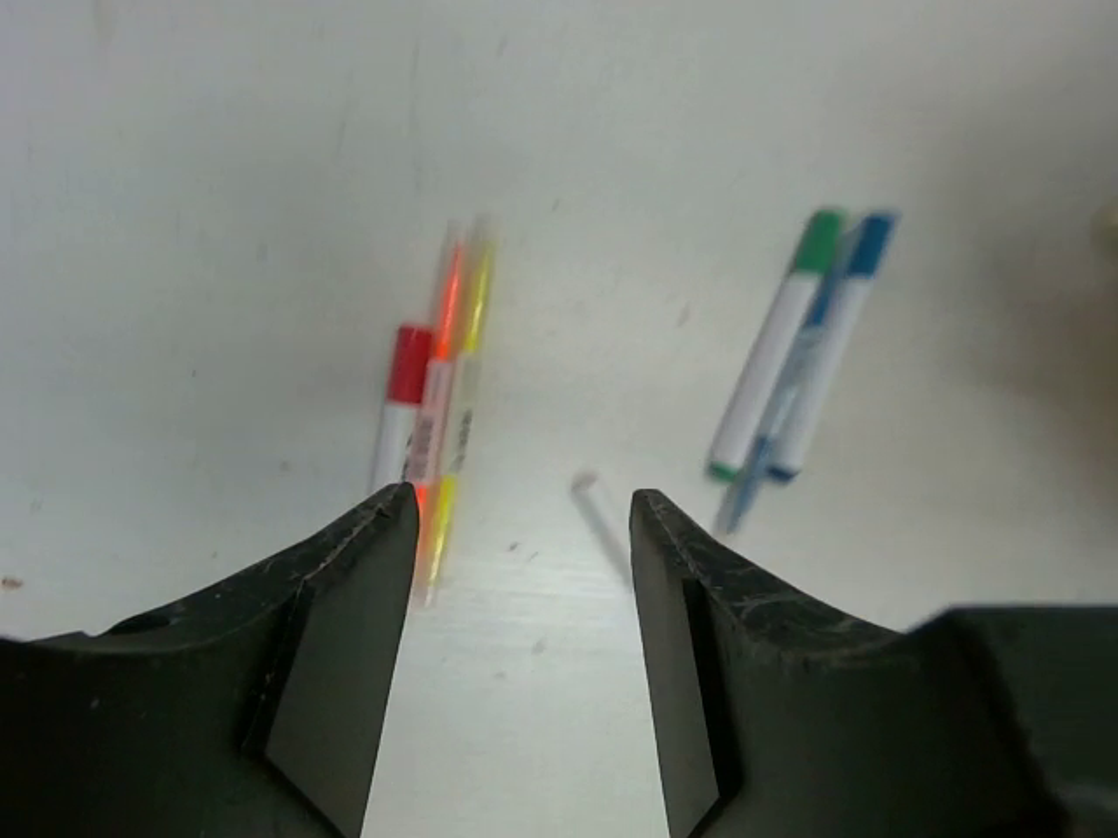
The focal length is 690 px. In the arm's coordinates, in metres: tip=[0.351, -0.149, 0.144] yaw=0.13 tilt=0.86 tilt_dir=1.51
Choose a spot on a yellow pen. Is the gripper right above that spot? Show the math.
Yellow pen: at (463, 393)
Where the gripper would land: (466, 454)
Offset right in the image ~ -0.001 m
Offset up in the image ~ 0.024 m
Image right, in the arm's axes = (cos(yaw), sin(yaw)) = (cos(0.13), sin(0.13)) = (0.992, 0.130)
Image up, in the arm's axes = (-sin(yaw), cos(yaw)) = (-0.130, 0.992)
Move = offset right * image right + offset up * image up = -0.001 * (0.992, 0.130) + 0.024 * (-0.130, 0.992) = (-0.004, 0.024) m
Target = tip + move = (0.351, -0.149) + (-0.004, 0.024) = (0.347, -0.125) m
Length of the move = sqrt((-0.004)**2 + 0.024**2) = 0.024 m
Lined up (within 0.02 m)? 0.024 >= 0.02, so no
